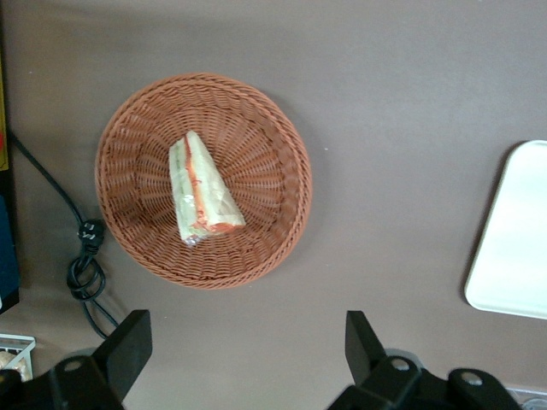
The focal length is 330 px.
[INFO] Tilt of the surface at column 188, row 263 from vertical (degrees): 31 degrees
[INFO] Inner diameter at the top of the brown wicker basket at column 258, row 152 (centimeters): 27.3 cm
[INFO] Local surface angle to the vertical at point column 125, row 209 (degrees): 29 degrees
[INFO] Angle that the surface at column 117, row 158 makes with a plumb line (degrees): 29 degrees
